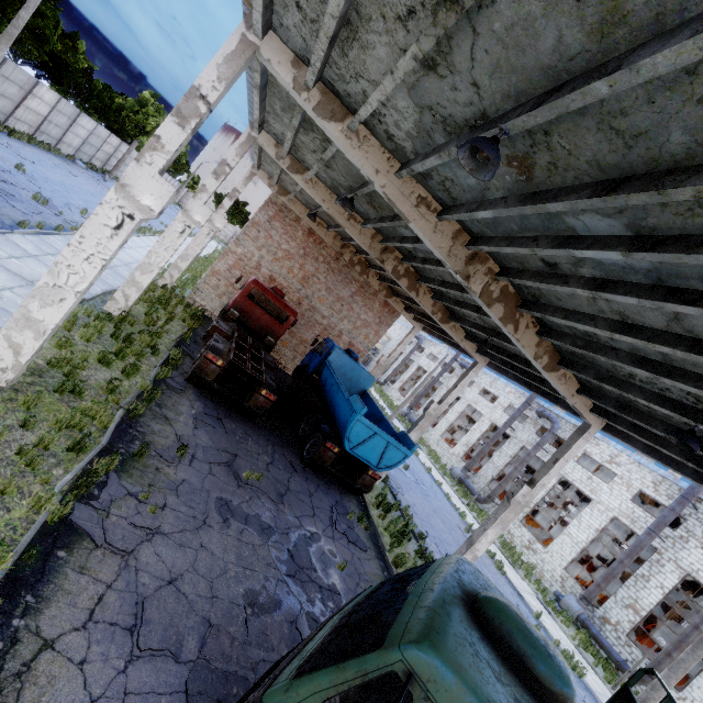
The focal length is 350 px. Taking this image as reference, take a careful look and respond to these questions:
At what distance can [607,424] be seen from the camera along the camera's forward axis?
36.1 feet

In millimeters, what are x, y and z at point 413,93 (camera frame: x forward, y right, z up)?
(5043, 890, 3696)

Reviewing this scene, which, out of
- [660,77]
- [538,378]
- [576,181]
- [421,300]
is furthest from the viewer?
[421,300]

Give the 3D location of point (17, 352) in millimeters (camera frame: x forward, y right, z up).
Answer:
(6438, -6126, -10)

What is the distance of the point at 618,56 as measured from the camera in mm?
2879

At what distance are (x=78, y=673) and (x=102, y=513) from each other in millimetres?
2311

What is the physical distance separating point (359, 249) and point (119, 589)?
17.9 meters

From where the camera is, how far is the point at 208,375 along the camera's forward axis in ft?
37.3

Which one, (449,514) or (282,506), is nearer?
(282,506)

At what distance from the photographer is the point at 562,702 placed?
9.96 ft

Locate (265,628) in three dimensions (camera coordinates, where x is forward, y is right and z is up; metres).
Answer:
(6.23, -1.53, -4.92)

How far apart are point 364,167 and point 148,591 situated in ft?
27.0

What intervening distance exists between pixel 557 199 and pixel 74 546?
8345 millimetres

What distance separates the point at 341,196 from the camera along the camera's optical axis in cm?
1198

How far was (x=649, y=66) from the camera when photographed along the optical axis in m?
2.56

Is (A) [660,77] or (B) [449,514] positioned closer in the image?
(A) [660,77]

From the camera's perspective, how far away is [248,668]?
5504 millimetres

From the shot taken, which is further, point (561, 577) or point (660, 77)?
point (561, 577)

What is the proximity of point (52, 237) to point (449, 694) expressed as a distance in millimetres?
17963

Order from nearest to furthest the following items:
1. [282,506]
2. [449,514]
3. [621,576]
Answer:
[282,506]
[449,514]
[621,576]

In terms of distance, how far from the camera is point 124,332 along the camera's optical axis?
1157 cm

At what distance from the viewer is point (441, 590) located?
3658 millimetres

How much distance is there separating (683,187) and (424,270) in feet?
34.3
